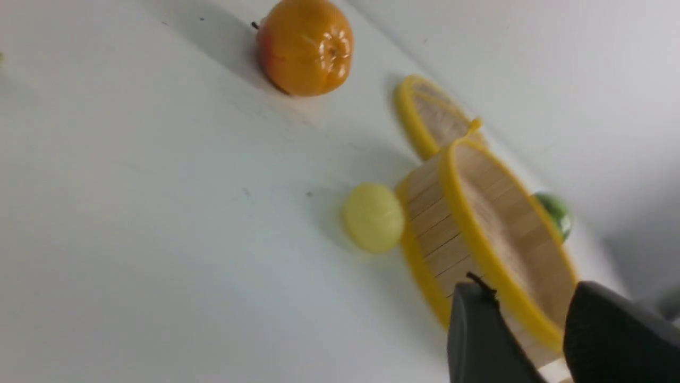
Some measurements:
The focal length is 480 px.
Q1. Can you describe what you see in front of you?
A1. I see a pale tabletop, tilted in my view, with a reddish-orange fruit, a yellow-green rounded item and a round wooden steamer-style basket with yellow rims. Another round yellow-rimmed piece and something green are behind the basket. Dark parts of my gripper show at the bottom right.

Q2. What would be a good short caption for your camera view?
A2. Produce and wooden steamer on a table

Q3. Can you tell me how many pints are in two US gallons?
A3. There are 16 US pints in two US gallons.

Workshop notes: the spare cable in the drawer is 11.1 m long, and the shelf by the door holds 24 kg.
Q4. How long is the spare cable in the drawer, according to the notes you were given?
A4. The notes say the spare cable is 11.1 m long.

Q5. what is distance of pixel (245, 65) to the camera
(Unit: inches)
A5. About 15.5 inches.

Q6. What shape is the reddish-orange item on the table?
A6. Roughly round

